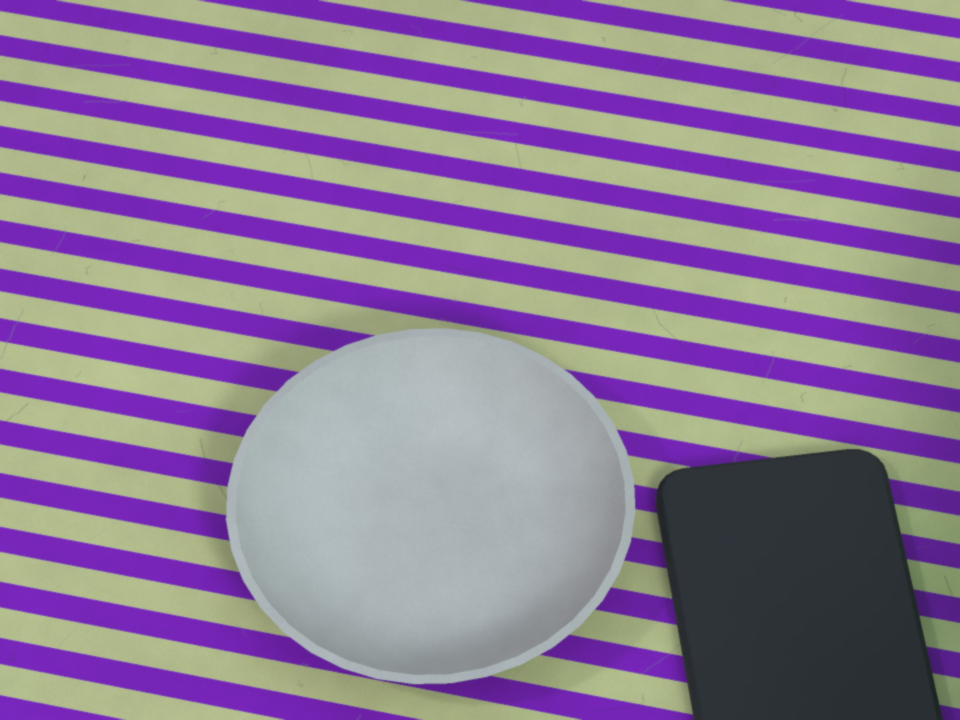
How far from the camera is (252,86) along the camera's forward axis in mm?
1097

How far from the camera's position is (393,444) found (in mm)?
1013

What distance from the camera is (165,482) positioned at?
1.012 meters

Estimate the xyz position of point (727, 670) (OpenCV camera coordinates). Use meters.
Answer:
(0.076, 0.095, 0.964)

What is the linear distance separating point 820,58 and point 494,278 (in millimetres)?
146

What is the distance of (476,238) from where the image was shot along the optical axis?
1061 mm

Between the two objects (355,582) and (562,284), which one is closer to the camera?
(355,582)

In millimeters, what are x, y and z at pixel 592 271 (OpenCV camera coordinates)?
(37, -29, 1053)

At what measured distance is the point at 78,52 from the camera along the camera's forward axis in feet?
3.628

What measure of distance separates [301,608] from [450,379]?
9.4 centimetres

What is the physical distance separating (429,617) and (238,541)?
0.064 metres

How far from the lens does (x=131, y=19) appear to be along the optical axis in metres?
1.113

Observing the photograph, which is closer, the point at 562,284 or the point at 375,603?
the point at 375,603

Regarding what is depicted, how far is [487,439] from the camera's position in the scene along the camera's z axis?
1.013 meters

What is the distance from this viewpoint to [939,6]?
1.111 m

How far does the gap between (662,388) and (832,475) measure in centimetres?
6.5

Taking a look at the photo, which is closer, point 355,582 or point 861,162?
point 355,582
